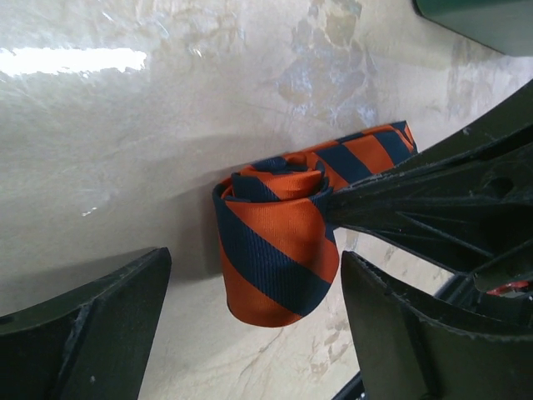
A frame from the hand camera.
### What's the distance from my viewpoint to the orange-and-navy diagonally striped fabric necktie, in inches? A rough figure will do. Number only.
5

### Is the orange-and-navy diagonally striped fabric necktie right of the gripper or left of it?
right

